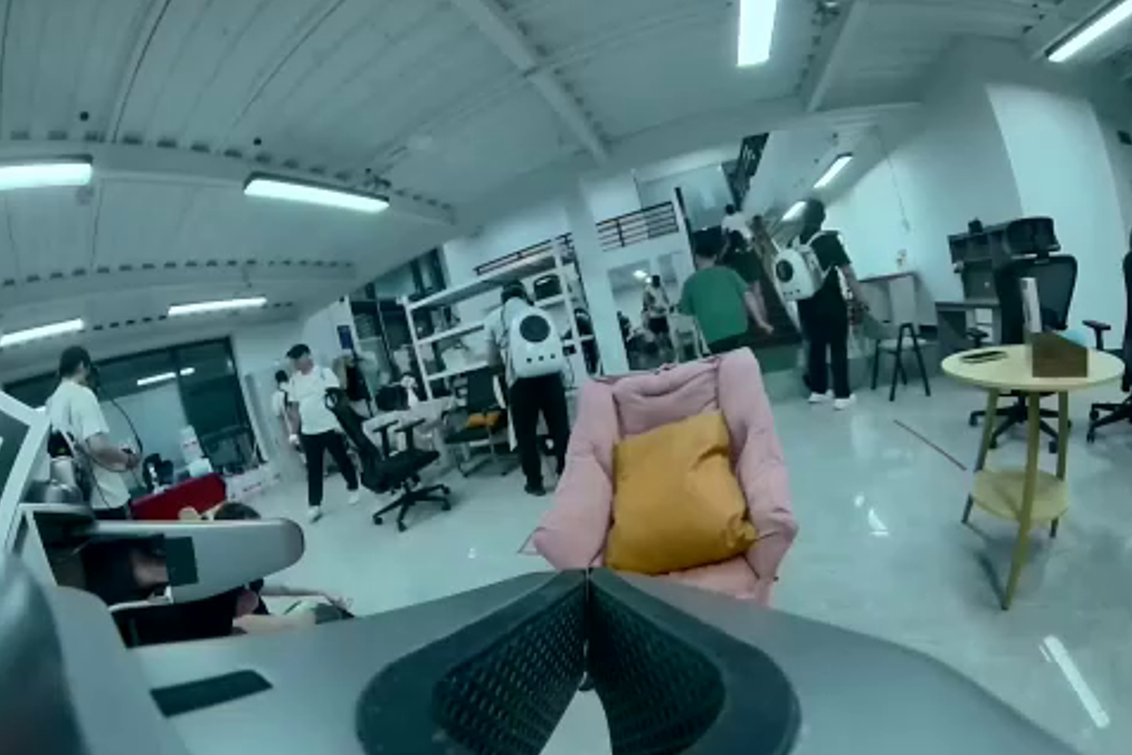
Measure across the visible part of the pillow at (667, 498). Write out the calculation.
True size ≈ 33.0 cm
Opposite edges: (612, 514), (736, 480)
Apparent size = sqrt((736 - 612)^2 + (514 - 480)^2) = 129 px
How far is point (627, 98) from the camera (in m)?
2.469
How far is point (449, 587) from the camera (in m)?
1.599
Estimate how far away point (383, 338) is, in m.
5.351
